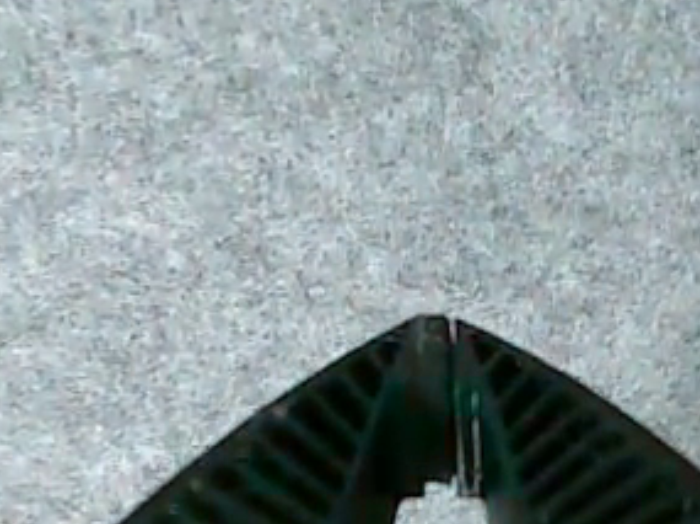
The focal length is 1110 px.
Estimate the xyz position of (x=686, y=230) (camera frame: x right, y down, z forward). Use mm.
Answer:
(67, -6, 217)

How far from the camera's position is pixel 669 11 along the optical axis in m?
0.199

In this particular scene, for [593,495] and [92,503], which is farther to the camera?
[92,503]

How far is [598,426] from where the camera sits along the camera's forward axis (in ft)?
0.358

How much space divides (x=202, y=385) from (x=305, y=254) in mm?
38

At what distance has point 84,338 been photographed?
0.243m

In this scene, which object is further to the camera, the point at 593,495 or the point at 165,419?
the point at 165,419

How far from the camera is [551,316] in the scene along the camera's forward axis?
0.749 feet

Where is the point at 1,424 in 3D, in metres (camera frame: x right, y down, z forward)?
(-0.074, 0.034, 0.255)

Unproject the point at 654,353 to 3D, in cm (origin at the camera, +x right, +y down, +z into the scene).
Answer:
(6.3, 1.9, 22.9)

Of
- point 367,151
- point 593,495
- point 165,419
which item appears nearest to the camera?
point 593,495

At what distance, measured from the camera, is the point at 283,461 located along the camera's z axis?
4.25 inches

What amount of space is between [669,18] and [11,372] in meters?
0.154

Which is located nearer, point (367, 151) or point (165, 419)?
point (367, 151)

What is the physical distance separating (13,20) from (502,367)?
5.30 inches

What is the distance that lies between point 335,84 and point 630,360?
8.4 centimetres

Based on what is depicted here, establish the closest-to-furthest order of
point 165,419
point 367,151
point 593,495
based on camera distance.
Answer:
point 593,495, point 367,151, point 165,419

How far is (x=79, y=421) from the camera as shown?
0.827 ft

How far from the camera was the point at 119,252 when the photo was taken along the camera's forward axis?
234 mm

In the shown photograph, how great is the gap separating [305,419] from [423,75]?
10.8 centimetres

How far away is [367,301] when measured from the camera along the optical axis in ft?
0.759

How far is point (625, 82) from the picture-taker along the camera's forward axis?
0.676 ft

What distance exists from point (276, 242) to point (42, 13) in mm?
61
